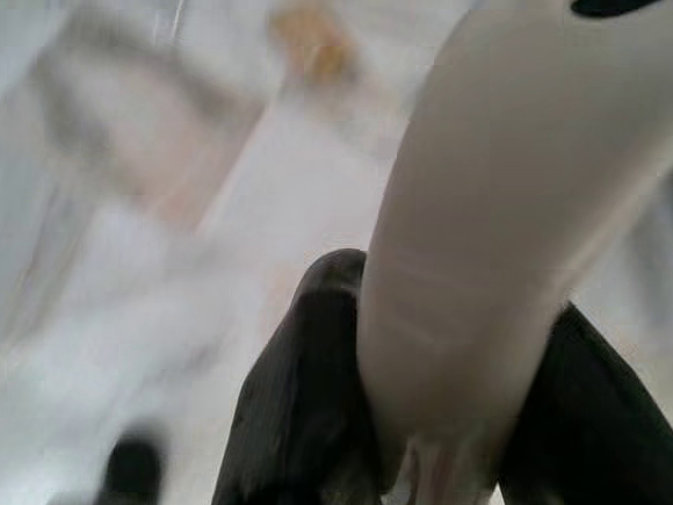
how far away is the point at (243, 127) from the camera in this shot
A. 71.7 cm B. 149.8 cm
A

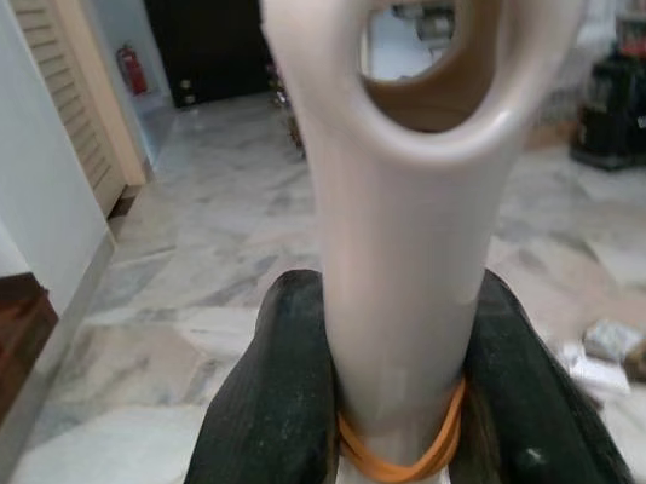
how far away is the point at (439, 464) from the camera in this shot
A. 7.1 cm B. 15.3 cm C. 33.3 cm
A

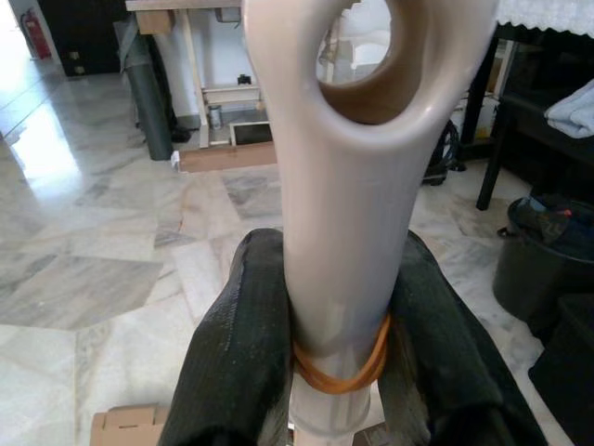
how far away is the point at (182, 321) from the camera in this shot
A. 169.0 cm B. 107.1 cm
B

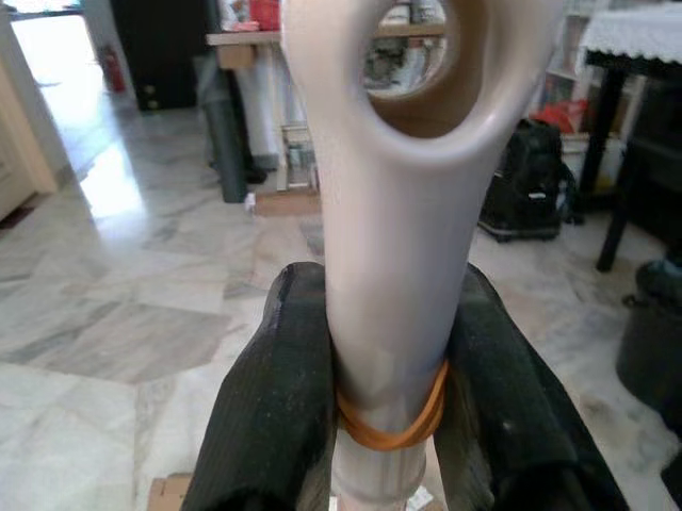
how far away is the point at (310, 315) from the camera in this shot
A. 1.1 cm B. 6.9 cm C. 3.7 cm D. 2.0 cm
B

